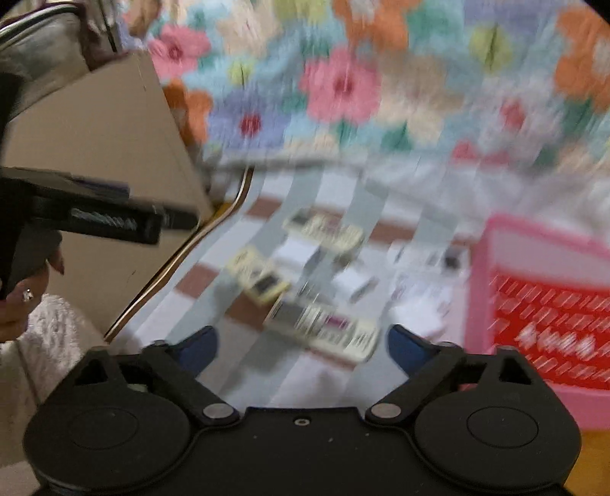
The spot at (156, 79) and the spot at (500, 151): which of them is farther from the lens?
The spot at (156, 79) sits farther back.
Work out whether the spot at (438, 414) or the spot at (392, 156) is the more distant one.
Farther: the spot at (392, 156)
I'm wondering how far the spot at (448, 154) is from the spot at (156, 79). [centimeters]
About 52.1 centimeters.
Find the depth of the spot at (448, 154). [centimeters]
Depth: 38.0 centimeters.
